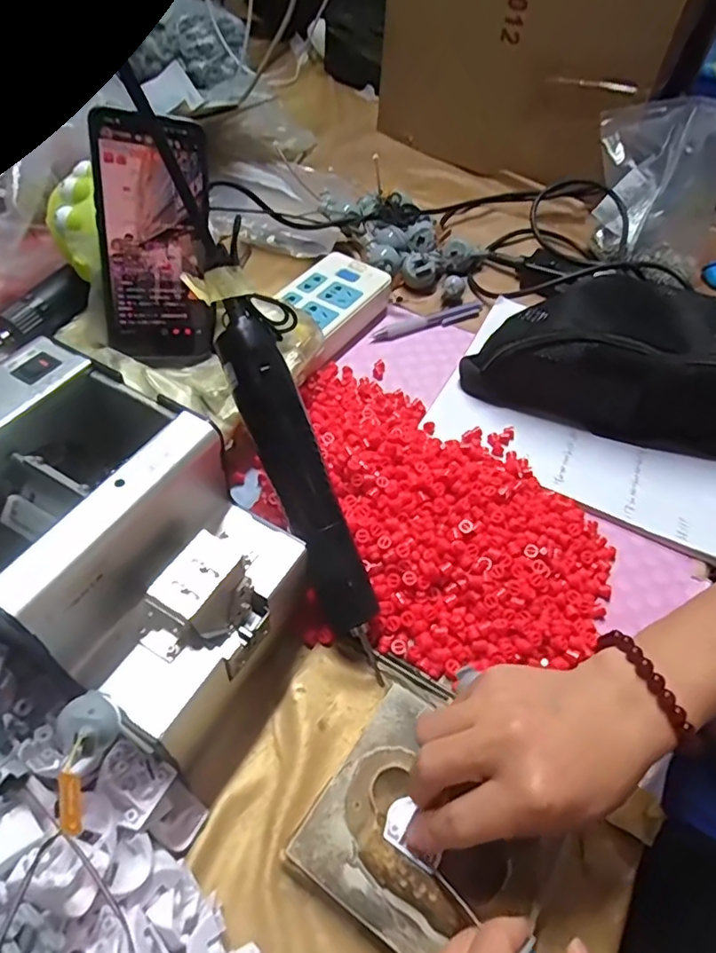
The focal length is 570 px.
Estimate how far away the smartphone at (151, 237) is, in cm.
41.7
